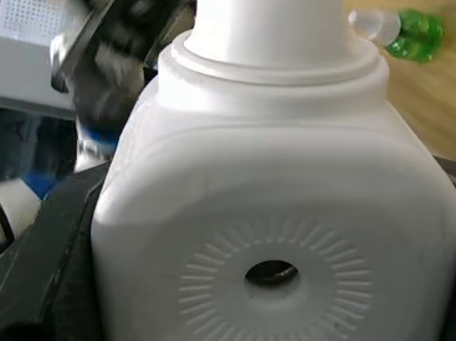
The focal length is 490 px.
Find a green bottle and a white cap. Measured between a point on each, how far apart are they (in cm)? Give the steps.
Green bottle: at (410, 34), depth ≈ 42.6 cm
White cap: at (377, 26), depth ≈ 41.8 cm
Difference across the image ≈ 3.3 cm
Depth difference = 42.6 - 41.8 = 0.8 cm
Distance = √(difference across the image² + depth difference²) = √(3.3² + 0.8²) = 3.4 cm
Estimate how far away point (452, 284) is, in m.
0.074
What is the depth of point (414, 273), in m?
0.070
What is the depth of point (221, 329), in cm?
7.7
